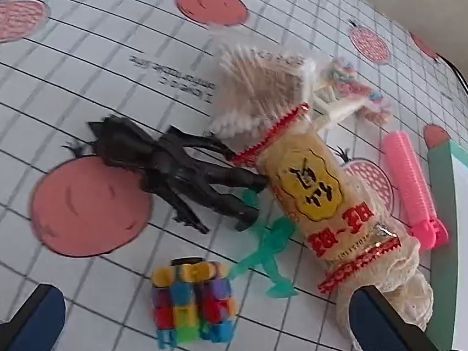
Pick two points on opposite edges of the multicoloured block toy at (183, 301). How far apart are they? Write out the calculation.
Actual span ≈ 3.9 cm
Edge pixels: (152, 304), (233, 297)
Span in the image = √((233 − 152)² + (304 − 297)²) = 81 px
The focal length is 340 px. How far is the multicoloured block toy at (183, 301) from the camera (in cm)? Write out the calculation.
Depth = focal length × actual span / span in the image = 340 × 3.9 / 81 = 16.4 cm
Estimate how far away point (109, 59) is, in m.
0.228
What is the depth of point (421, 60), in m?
0.381
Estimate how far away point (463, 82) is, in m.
0.398
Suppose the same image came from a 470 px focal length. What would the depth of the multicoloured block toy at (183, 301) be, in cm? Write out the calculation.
Depth = focal length × actual span / span in the image = 470 × 3.9 / 81 = 22.6 cm
